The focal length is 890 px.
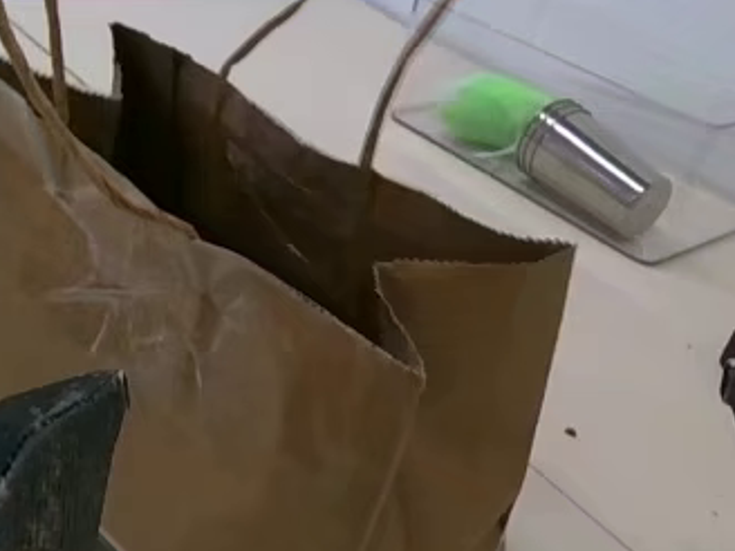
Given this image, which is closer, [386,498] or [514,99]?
[386,498]

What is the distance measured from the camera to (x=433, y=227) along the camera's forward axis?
0.228 metres

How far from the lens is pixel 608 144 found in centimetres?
57.1

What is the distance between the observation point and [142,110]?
0.283 m

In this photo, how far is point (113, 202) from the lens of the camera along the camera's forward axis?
8.67 inches

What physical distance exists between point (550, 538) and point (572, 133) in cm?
31.2

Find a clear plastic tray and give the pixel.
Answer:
(617, 139)

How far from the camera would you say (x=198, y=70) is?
0.264 meters

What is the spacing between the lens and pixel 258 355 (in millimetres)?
199

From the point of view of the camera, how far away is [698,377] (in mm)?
442

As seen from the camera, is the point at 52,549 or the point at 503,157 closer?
the point at 52,549

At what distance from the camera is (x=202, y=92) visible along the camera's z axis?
0.265 metres

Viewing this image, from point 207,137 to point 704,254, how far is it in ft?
1.315

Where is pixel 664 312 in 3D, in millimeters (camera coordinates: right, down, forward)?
(162, 21, 491)

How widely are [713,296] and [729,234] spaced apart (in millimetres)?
104

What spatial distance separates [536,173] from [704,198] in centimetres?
15.4

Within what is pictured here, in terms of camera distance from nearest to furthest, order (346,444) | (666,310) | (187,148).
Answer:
(346,444), (187,148), (666,310)

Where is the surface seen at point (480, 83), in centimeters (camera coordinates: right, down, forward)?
(7.6, -13.0, 61.1)
